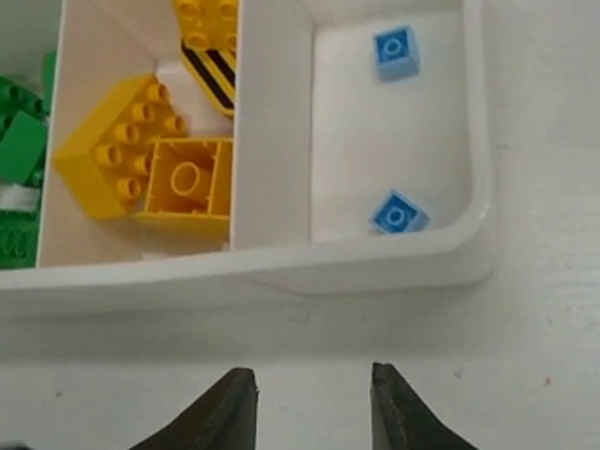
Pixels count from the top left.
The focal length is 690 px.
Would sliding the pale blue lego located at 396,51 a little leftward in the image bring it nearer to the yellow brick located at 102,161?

yes

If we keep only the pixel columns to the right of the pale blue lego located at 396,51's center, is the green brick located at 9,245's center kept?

no

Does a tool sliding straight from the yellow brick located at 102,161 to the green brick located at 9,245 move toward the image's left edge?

yes

